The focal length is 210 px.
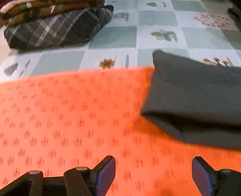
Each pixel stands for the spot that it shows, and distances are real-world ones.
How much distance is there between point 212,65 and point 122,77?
0.472 feet

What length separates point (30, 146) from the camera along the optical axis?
0.26m

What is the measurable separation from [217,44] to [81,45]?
0.924 feet

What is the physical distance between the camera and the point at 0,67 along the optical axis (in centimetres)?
40.7

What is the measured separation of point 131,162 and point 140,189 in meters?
0.03

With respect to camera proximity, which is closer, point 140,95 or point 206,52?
point 140,95

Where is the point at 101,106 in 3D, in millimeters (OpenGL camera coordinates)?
(-26, -12, -297)

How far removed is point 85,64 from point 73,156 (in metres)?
0.19

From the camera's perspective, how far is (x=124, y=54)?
1.291 feet

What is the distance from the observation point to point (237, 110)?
242 mm

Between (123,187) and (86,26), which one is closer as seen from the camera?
(123,187)

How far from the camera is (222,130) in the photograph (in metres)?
0.24

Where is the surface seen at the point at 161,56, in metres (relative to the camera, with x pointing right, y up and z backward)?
(0.058, 0.060, -0.301)

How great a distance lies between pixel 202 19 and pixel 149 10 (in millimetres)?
147

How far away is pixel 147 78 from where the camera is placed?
33.3cm

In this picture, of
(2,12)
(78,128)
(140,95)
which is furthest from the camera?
(2,12)

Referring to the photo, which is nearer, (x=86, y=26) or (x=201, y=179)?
(x=201, y=179)

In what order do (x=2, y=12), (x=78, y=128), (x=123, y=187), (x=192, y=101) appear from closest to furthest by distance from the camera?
(x=123, y=187) < (x=192, y=101) < (x=78, y=128) < (x=2, y=12)

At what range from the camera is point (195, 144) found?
0.24m

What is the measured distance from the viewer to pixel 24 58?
1.379ft

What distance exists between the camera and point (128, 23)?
493 mm

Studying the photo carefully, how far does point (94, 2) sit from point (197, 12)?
0.31 meters

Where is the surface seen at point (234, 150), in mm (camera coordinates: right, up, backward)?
(135, -63, -224)
